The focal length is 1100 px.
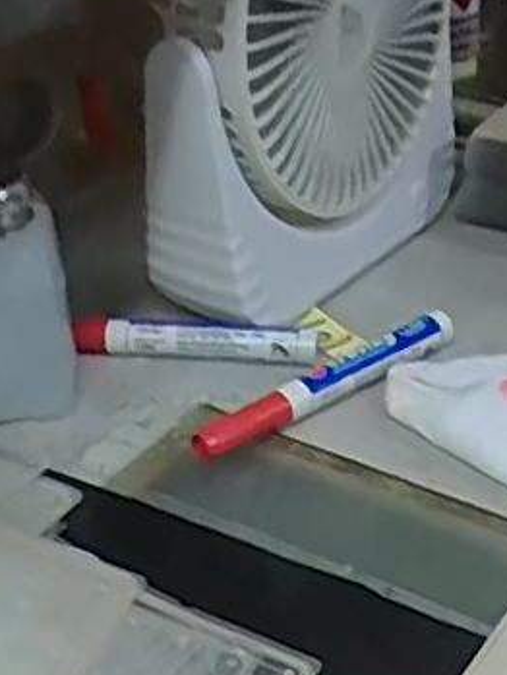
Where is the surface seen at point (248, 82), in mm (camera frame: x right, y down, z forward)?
(-2, -103, 467)

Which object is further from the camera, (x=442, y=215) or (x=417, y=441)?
(x=442, y=215)

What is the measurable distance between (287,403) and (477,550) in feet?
0.34

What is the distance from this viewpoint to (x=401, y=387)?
48.0 cm

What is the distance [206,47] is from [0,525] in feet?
0.70

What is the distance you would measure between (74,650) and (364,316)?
0.26 metres

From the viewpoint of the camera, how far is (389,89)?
0.56m

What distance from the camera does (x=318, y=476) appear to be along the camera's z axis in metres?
0.44

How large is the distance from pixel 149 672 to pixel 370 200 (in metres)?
0.29

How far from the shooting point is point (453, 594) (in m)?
0.37

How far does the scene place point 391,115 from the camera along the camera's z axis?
1.854ft

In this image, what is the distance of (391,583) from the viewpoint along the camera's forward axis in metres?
0.38

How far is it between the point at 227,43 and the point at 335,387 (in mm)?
148

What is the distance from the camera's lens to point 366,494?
432 mm

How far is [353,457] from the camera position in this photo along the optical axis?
1.484 ft

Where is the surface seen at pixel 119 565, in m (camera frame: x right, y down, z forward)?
(-0.047, 0.080, 0.382)

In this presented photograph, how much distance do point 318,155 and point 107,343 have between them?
5.16 inches

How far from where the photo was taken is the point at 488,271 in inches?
22.95

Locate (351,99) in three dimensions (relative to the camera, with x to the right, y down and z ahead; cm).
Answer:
(4.7, -11.1, 53.5)
